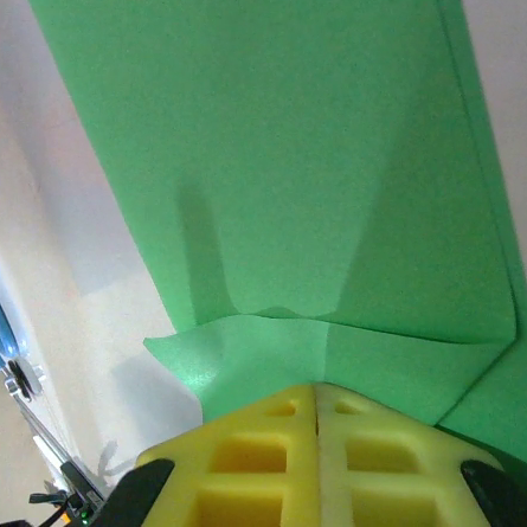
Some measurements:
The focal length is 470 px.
What's the camera's distance to the thin bright green paper sheet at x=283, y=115? Give it in meters. Round it.

About 0.07 m from the camera.

In the wrist-mounted camera's picture, how far above or below the tool's aim does the thin bright green paper sheet appear? Give it in meters. Round it.

0.06 m up in the wrist view.

